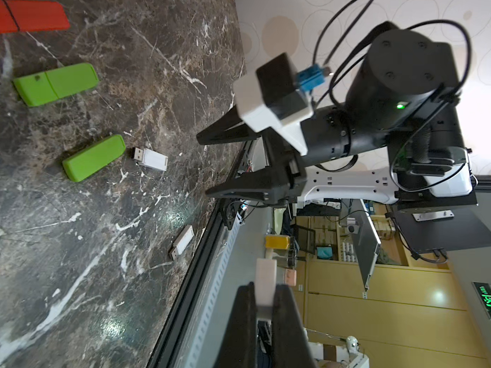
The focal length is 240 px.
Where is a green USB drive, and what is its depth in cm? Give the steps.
Position in the image: (94, 157)
Opposite edges: (66, 173), (124, 142)
Span in pixels = sqrt((124 - 66)**2 + (173 - 142)**2) = 66 px
Physical span ~ 5.5 cm
Depth = focal length * physical span / span in pixels = 240 * 5.5 / 66 = 20.0 cm
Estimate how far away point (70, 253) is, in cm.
19.0
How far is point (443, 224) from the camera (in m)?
0.80
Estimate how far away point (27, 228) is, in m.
0.16
